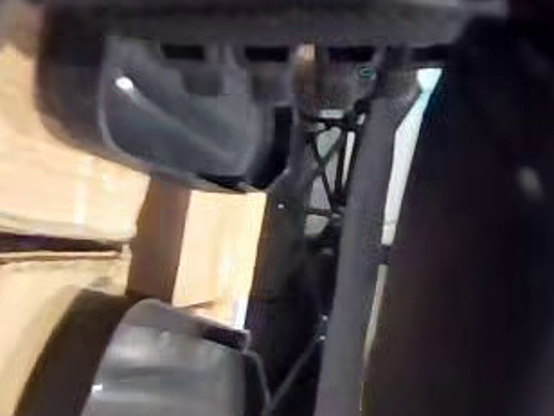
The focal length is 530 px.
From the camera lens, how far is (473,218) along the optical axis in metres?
0.052

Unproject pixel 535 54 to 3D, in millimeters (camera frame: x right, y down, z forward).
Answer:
(24, -14, 47)

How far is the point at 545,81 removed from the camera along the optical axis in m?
0.046

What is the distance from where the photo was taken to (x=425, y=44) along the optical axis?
0.067 metres

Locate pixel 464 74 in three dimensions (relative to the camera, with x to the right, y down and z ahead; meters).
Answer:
(0.020, -0.014, 0.055)

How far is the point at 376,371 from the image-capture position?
7.1cm

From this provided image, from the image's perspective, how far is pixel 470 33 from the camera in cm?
5.6

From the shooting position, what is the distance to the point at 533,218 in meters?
0.047

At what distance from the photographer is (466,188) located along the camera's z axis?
0.174 ft

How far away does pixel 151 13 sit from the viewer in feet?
0.209

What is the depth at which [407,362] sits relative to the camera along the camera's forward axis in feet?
0.206
